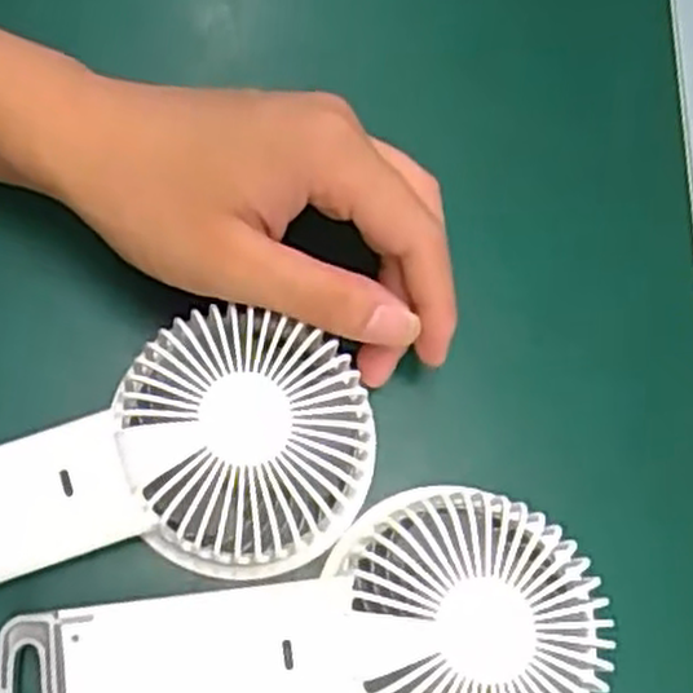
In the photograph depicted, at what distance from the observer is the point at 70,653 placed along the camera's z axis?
10.63 inches

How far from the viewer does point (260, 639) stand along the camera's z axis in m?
0.275

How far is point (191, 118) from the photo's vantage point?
0.950 feet

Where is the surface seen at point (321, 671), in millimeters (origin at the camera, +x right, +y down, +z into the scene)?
(-8, 94, 274)

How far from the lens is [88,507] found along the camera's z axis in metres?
0.277

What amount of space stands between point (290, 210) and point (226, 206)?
0.065ft

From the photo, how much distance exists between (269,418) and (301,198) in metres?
0.067

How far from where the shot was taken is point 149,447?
278mm

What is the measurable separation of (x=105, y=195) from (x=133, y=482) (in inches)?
3.45

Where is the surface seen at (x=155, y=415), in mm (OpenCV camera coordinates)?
(-59, 21, 282)

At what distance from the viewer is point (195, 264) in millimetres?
281

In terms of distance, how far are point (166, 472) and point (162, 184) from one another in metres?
0.087

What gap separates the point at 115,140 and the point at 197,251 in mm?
43

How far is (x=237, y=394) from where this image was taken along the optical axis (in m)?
0.284

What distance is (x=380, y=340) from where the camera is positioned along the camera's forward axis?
0.304 metres

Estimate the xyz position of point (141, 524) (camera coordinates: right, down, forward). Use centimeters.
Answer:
(-6.3, 5.4, 28.2)

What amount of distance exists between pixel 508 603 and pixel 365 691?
0.049 meters

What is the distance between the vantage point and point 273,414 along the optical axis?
0.282m
